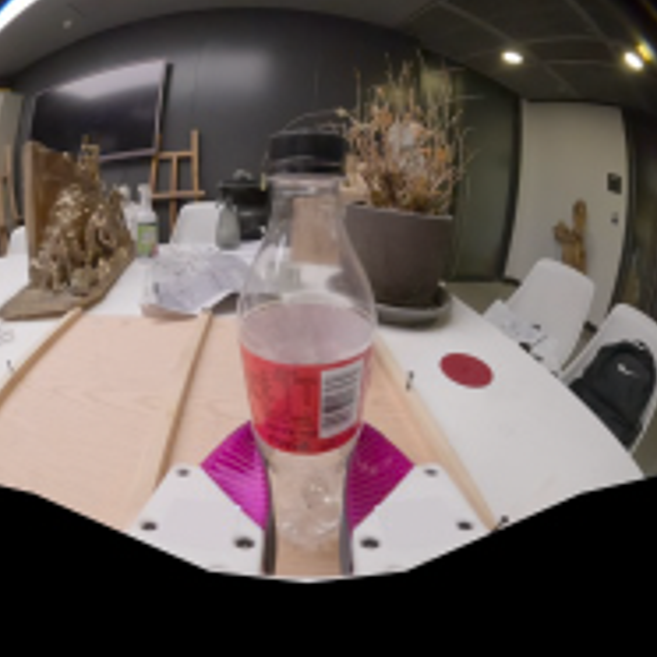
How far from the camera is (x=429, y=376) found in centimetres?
41.8

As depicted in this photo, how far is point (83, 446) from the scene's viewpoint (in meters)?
0.217

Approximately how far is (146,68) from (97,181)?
2.013 m

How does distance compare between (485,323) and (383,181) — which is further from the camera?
(485,323)

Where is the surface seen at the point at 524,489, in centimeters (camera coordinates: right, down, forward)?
(20.2, 16.9, 23.1)

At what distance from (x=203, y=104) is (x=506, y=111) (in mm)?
3526

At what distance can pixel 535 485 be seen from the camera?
23.2 cm

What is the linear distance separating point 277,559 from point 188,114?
2663 mm

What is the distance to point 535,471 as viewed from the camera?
9.83 inches

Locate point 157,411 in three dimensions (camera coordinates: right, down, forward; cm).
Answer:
(-18.4, 9.5, 29.2)

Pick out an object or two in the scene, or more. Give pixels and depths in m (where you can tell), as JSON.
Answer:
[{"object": "red label", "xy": [305, 383], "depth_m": 0.092}, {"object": "clear plastic bottle", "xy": [305, 351]}, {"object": "cone-shaped dried arrangement", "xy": [72, 234], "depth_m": 0.468}, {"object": "dark planter", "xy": [400, 249], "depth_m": 0.499}, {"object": "pale wooden panel", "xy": [107, 404], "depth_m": 0.279}, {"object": "round white table", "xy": [542, 415], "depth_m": 0.335}]

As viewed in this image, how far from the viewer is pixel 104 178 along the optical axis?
1.806 metres

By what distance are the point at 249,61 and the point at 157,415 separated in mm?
2685

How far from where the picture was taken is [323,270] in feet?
0.283

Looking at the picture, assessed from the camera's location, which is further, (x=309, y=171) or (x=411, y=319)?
(x=411, y=319)

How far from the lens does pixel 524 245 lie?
3.391 m

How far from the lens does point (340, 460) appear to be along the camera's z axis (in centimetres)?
11.8
